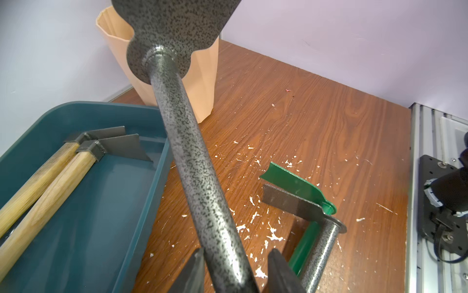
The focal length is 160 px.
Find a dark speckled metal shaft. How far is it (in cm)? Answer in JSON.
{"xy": [229, 269], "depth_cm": 7.8}
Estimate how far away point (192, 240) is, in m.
0.26
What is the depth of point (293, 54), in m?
0.55
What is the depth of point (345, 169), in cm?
35.1
